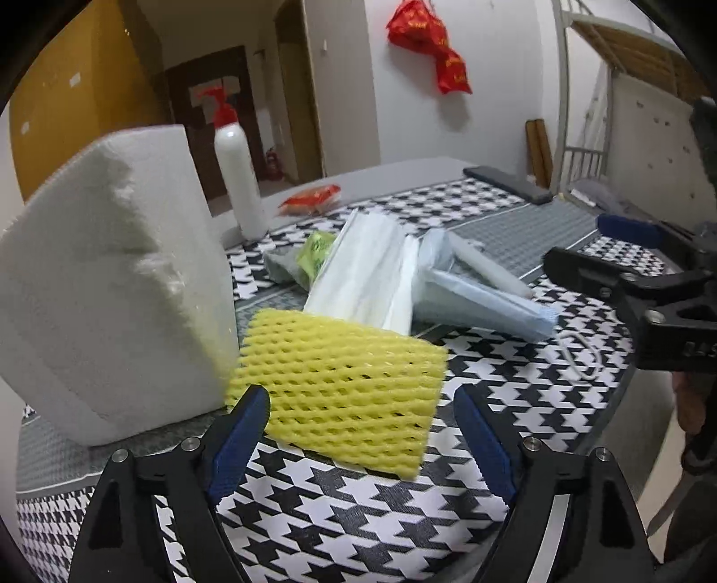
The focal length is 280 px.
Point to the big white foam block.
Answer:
[112,287]

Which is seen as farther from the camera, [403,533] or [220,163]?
[220,163]

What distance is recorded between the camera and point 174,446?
0.436 ft

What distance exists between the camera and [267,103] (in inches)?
102.74

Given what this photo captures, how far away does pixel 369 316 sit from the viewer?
0.163 m

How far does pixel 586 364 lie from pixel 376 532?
0.172 meters

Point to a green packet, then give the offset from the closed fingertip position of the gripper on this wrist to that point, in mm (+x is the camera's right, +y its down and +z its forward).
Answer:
[316,253], offset (-31, -76, 59)

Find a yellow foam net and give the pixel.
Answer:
(340,381)

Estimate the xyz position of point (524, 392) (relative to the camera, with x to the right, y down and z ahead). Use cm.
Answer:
(9.9, 4.9, 14.1)

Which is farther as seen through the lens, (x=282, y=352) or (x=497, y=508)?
(x=282, y=352)

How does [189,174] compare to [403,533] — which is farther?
[189,174]

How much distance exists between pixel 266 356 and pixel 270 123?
3.793 meters

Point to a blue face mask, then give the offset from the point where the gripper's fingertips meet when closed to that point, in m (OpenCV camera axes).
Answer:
(484, 300), offset (0.072, -0.041, 0.018)

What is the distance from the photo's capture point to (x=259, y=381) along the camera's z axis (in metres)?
0.141

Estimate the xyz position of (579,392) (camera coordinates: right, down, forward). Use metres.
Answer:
(0.141, 0.052, 0.131)

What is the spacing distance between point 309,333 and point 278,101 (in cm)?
312.8

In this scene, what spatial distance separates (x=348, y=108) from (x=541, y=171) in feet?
5.229

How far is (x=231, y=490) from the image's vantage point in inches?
2.58

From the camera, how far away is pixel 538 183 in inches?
67.85

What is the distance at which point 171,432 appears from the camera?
139 mm

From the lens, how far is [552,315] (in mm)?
134
